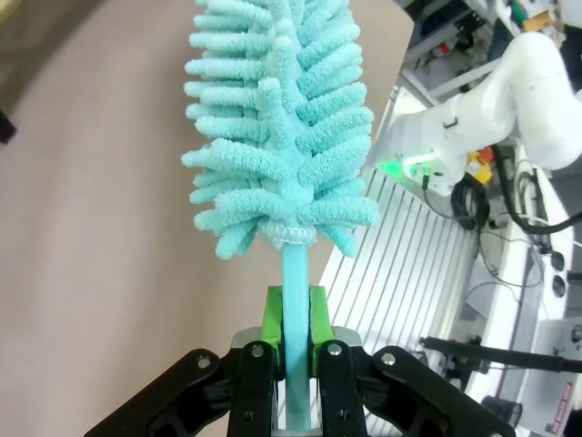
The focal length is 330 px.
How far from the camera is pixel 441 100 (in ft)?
6.24

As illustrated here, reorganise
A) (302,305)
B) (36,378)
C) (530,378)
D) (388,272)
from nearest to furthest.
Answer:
(302,305)
(36,378)
(388,272)
(530,378)

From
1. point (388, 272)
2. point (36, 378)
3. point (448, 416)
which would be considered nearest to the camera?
point (448, 416)

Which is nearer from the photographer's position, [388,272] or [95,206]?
[95,206]

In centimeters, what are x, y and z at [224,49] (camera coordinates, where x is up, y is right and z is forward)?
(6.6, -2.6, 11.2)

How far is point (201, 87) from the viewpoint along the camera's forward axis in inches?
4.63

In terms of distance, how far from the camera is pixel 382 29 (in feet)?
1.74

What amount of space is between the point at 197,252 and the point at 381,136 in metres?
0.49

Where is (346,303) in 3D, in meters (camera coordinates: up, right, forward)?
(-0.151, 0.101, 0.608)

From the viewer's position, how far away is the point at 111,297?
0.32 meters

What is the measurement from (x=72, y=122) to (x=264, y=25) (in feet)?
1.04

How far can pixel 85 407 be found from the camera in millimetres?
284

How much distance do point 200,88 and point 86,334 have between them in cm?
31.4

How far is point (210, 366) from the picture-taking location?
97mm

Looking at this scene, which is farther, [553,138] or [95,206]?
[553,138]

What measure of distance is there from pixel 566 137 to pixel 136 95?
592 mm

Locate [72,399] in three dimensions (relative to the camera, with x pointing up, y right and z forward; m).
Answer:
(-0.199, -0.251, 0.278)

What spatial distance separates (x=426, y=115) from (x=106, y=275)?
0.62 meters

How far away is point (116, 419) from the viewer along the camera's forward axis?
7.1cm

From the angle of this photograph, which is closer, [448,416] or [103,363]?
[448,416]

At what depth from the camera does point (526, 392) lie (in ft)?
2.30

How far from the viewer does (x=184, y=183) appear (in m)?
0.36
